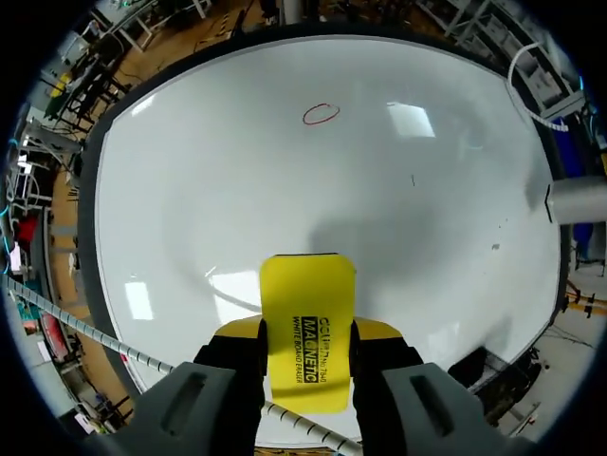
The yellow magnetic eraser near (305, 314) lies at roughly 92 millimeters from the camera.
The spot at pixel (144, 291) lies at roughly 177 millimeters from the camera.
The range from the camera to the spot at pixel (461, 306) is 165 millimeters.
